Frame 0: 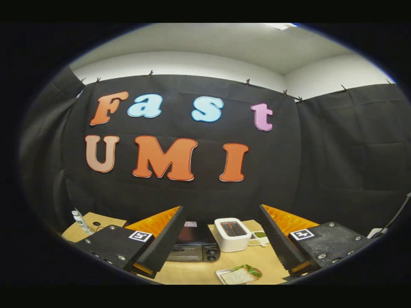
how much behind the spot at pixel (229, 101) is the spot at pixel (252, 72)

Around 930 mm.

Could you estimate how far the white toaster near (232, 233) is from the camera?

Around 460 mm.

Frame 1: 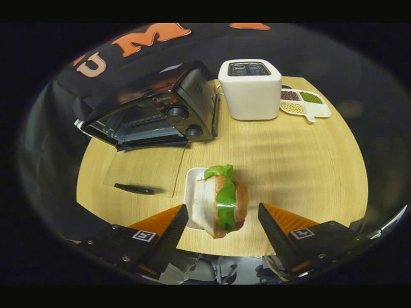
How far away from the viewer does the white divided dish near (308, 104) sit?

Around 289 mm.

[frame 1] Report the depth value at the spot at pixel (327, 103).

Around 280 mm.

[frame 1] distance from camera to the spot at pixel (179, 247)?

Around 238 mm.

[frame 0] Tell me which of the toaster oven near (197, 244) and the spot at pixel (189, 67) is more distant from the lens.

The spot at pixel (189, 67).

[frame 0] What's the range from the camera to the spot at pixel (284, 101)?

Around 884 mm.

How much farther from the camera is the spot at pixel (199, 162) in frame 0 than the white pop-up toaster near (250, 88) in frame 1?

493 mm.

